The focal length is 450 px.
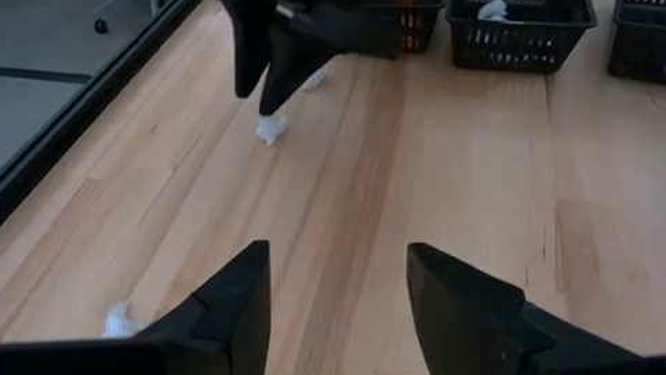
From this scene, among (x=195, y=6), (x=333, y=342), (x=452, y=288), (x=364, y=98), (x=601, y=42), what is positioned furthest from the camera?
(x=195, y=6)

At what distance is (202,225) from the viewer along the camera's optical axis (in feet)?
1.012

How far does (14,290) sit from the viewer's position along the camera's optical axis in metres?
0.284

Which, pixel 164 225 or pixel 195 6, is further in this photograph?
pixel 195 6

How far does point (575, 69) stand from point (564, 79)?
20 millimetres

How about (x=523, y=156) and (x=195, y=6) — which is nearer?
(x=523, y=156)

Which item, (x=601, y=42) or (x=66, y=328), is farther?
(x=601, y=42)

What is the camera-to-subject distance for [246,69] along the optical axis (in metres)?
0.343

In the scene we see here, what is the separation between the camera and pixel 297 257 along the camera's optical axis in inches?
11.22

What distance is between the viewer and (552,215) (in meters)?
0.292

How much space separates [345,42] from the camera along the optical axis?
0.834 ft

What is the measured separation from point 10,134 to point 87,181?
187.9cm

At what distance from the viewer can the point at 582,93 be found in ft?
1.219

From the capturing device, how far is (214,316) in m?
0.067

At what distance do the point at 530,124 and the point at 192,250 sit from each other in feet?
0.882

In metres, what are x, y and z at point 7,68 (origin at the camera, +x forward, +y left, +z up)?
(2.186, 1.651, 0.605)

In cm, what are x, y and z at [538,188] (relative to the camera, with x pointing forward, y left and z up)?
(30.8, -14.0, -0.1)

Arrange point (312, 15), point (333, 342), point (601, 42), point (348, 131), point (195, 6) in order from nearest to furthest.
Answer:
point (333, 342)
point (312, 15)
point (348, 131)
point (601, 42)
point (195, 6)

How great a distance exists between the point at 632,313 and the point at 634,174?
11.0cm

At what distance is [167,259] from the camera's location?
291mm

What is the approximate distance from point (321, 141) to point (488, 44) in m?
0.162

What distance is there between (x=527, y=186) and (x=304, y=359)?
189mm

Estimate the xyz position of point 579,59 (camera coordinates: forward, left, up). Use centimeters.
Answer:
(40.2, -21.9, 11.3)
